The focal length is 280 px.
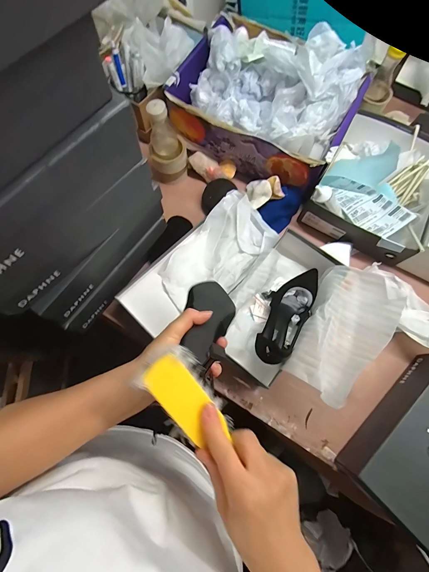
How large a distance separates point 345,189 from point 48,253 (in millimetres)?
673

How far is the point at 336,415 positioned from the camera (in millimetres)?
576

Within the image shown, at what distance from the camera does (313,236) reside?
69.1cm

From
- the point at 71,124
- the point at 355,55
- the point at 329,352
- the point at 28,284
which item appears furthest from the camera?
the point at 355,55

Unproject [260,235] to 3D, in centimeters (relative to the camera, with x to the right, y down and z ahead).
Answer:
(10.5, -11.6, 63.7)

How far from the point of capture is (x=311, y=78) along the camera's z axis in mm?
569

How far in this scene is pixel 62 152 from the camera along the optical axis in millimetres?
304

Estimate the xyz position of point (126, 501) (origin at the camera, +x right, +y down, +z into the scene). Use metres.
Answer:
(-0.082, 0.203, 0.262)

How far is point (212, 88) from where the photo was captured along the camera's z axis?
0.68 meters

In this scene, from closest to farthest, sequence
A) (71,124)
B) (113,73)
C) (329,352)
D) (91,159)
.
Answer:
(71,124) < (91,159) < (329,352) < (113,73)

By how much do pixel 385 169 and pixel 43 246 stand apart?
2.390 ft

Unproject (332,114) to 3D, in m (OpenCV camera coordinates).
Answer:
(0.241, -0.351, 0.570)

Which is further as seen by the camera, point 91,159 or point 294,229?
point 294,229

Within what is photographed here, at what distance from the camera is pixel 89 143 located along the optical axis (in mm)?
323

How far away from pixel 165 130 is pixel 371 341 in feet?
2.10

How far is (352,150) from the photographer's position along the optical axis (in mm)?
757

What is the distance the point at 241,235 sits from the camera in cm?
61.8

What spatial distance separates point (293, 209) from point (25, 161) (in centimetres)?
55.4

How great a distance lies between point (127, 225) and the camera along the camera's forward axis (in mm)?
505

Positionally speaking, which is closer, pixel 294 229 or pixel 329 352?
pixel 329 352

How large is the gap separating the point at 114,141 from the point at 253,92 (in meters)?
0.50

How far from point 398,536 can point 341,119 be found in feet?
3.33

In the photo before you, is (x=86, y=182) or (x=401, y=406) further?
(x=401, y=406)
